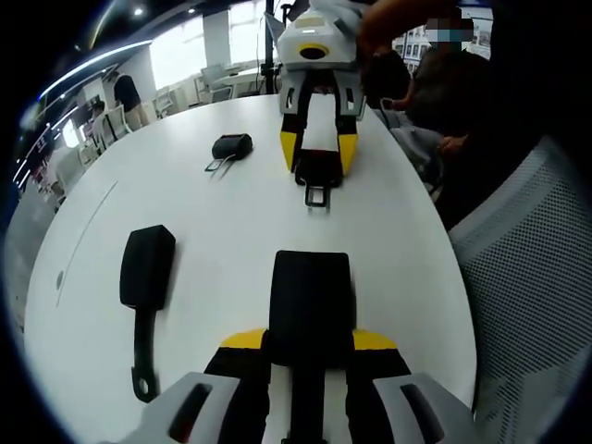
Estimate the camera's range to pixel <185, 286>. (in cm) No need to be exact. 14 centimetres.
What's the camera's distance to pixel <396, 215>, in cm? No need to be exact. 19 centimetres.
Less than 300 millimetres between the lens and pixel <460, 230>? Yes.
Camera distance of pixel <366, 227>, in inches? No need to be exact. 7 inches.
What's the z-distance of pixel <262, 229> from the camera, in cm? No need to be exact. 18 centimetres.
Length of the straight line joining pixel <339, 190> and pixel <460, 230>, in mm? 149 millimetres.
